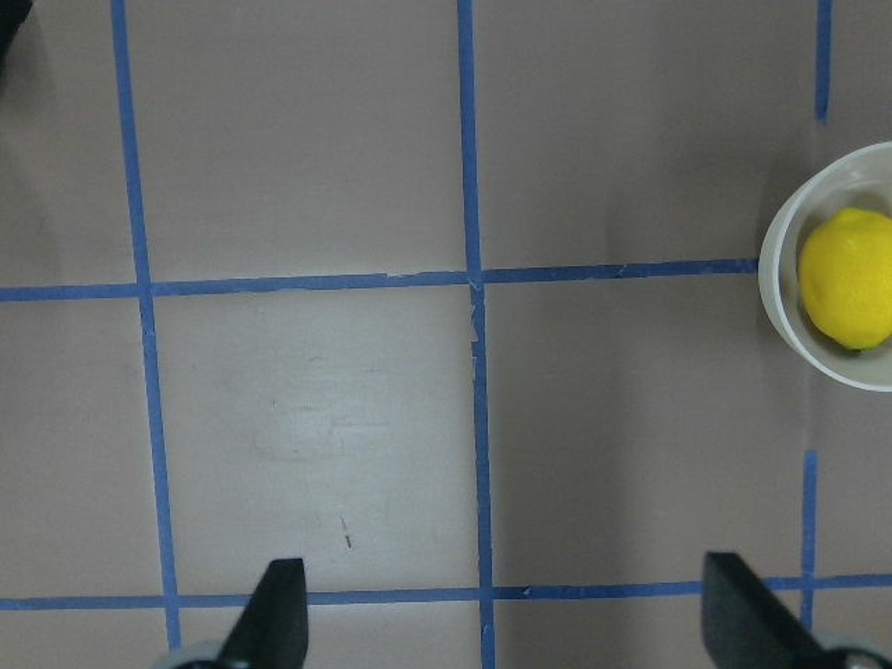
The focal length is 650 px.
1. What offset, measured in the gripper's frame, separates the fingertips from the lemon?
0.231 m right / 0.081 m up / 0.252 m forward
2. What offset, measured in the gripper's frame, separates the fingertips from the bowl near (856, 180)?
0.262 m right / 0.132 m up / 0.298 m forward
